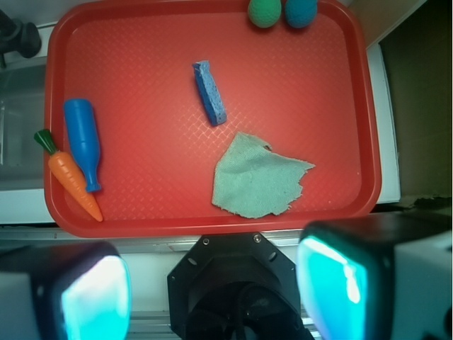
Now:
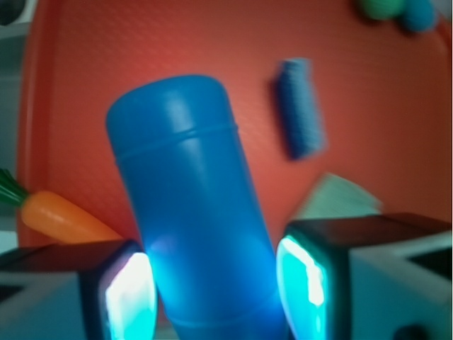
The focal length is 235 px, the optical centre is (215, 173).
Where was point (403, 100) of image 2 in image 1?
[292, 79]
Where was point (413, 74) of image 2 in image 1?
[300, 59]
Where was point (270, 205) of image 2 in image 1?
[200, 155]
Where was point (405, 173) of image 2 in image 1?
[299, 128]
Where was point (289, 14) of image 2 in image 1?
[205, 34]
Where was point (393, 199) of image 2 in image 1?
[291, 147]
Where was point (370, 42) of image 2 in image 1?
[263, 44]
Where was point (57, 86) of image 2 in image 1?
[65, 93]
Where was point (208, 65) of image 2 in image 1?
[155, 72]
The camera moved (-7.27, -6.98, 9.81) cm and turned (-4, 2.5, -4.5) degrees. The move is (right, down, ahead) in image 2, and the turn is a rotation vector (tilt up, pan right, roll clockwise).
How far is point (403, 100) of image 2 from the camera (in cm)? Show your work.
Same point in image 1: (292, 79)
Lens distortion: too large to triangulate
Depth by eye ≈ 19.7 cm
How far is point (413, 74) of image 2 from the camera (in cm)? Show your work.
Same point in image 1: (300, 59)
Lens distortion: too large to triangulate
Depth by eye ≈ 19.8 cm
